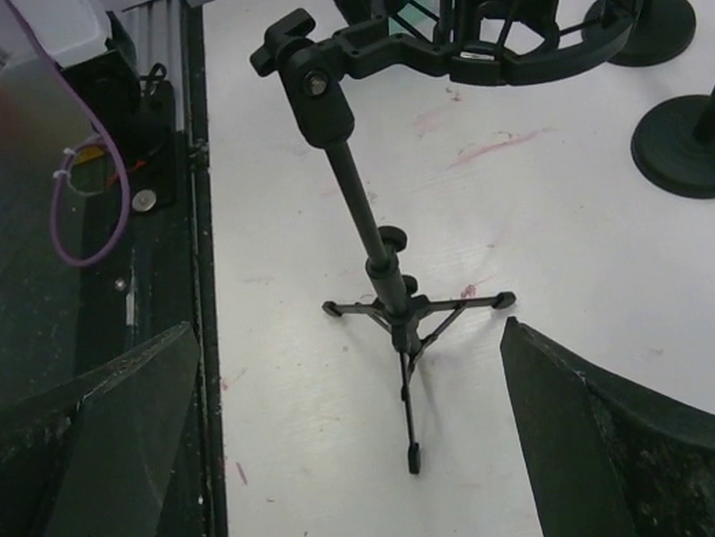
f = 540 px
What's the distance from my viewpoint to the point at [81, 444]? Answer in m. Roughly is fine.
About 0.09 m from the camera.
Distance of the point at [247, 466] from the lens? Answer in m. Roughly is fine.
Close to 0.44 m.
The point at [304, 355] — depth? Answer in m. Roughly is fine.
Around 0.48 m.
